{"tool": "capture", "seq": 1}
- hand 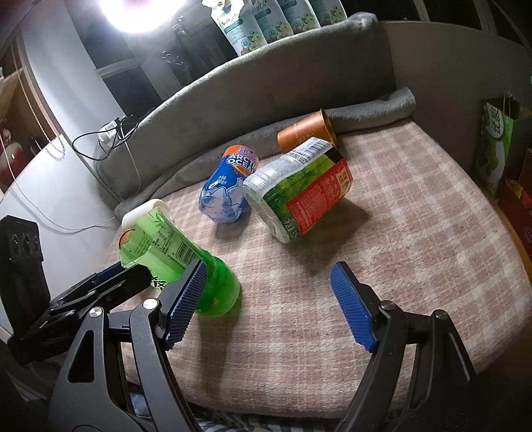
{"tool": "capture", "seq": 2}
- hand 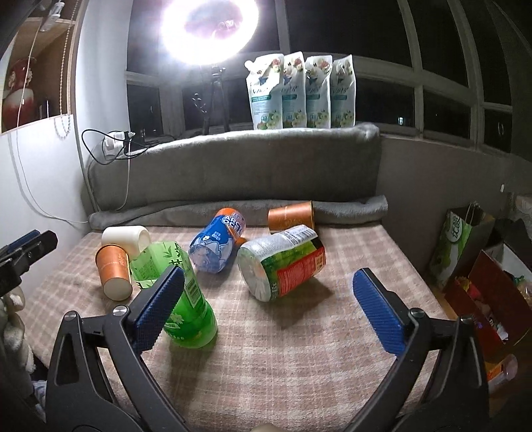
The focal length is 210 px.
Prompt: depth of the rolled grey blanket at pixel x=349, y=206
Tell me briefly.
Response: About 16.2 inches from the camera.

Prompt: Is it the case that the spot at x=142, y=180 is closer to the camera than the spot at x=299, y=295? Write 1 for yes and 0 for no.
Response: 0

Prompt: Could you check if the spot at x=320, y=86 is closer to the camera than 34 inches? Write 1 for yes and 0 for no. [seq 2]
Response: 1

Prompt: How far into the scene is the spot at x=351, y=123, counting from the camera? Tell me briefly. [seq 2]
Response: Estimated at 19.1 inches.

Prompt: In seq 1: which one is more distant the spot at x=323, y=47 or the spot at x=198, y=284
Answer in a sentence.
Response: The spot at x=323, y=47 is deeper.

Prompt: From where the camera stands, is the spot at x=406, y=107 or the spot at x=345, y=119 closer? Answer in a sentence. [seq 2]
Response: The spot at x=345, y=119 is nearer.

